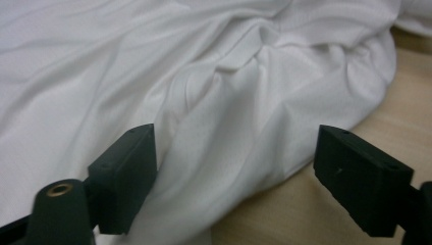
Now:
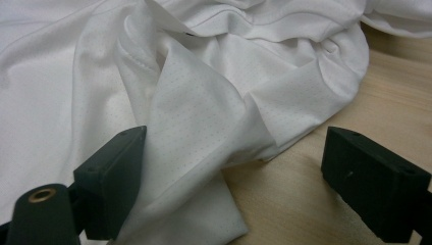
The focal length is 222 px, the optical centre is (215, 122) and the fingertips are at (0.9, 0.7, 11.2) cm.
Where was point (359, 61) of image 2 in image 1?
[388, 65]
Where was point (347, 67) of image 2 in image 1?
[377, 71]
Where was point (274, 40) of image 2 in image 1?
[304, 43]
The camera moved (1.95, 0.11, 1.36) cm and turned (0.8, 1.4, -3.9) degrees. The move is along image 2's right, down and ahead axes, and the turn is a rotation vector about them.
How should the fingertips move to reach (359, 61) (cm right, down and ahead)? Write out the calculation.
In image 1: (388, 65)
Lens distortion: too large to triangulate
Depth ~ 13.4 cm
Right of the camera = (x - centre x) * depth / focal length = (359 - 215) * 13.4 / 222 = 8.7 cm
Down from the camera = (y - centre y) * depth / focal length = (61 - 122) * 13.4 / 222 = -3.7 cm
From the fingertips = (right, down, depth) - fingertips = (8.7, -3.7, 13.4) - (0.9, 0.7, 11.2) = (7.8, -4.4, 2.2) cm
Between the fingers? no
